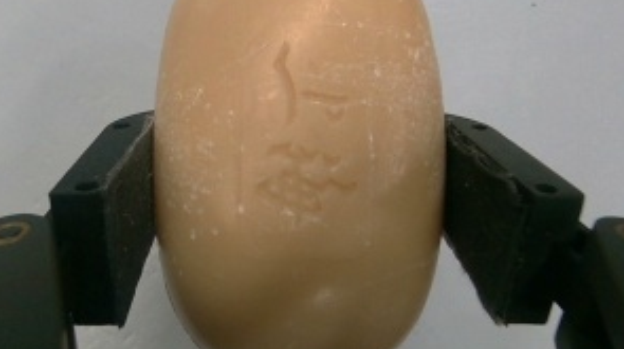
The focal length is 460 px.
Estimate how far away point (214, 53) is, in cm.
8.6
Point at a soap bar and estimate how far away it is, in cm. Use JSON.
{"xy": [299, 111], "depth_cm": 8.1}
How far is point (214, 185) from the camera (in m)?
0.083
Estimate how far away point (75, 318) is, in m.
0.079
